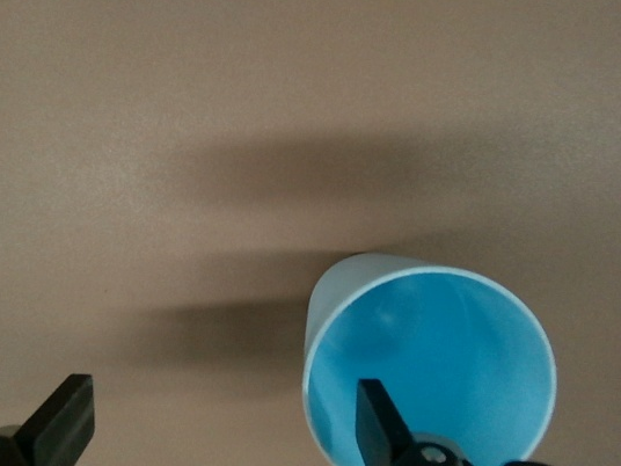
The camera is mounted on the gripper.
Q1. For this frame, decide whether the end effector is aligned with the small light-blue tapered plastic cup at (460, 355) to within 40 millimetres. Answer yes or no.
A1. no

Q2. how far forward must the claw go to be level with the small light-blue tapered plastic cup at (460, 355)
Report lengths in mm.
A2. Around 22 millimetres to go.

